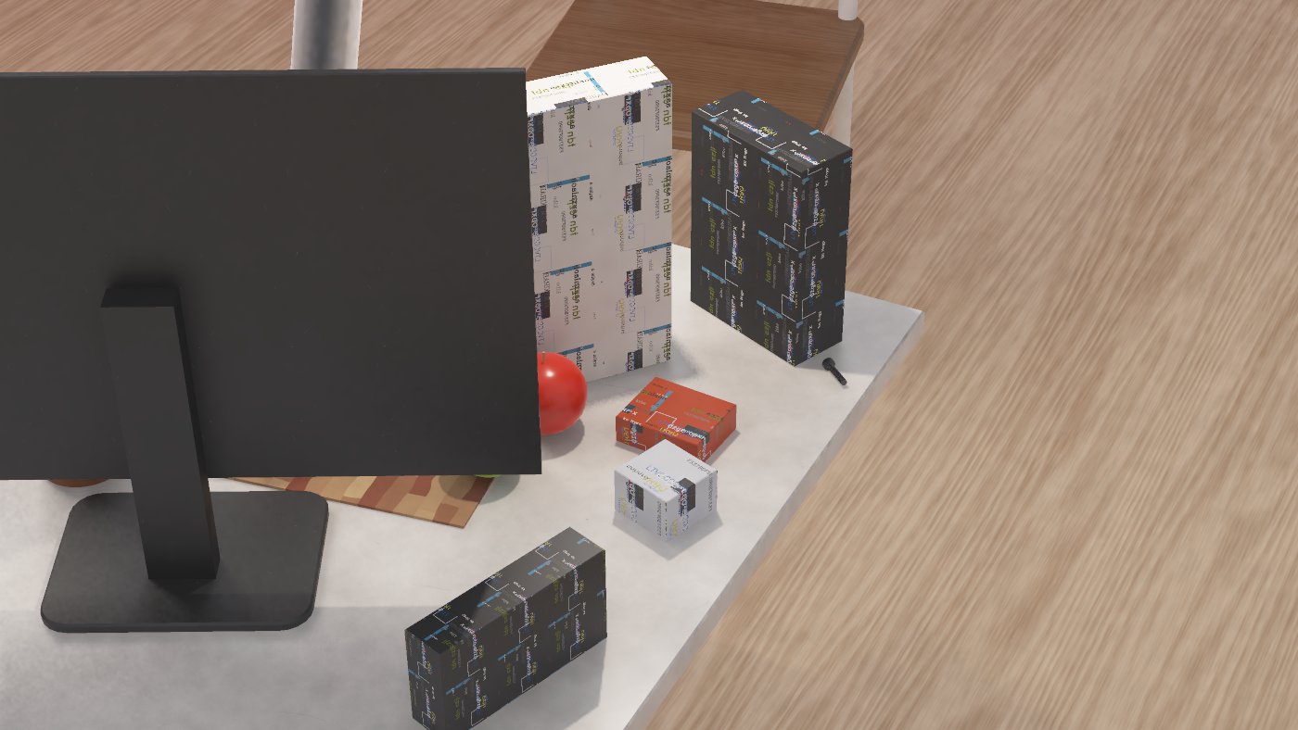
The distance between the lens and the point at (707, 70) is 10.5 ft.
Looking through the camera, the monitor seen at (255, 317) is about 5.7 ft away.
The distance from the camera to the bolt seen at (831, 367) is 6.8 ft.
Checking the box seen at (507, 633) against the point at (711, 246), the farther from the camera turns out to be the point at (711, 246).
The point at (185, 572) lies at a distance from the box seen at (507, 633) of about 1.0 ft.
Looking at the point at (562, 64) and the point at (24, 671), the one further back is the point at (562, 64).
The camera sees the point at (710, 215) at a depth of 6.9 ft.
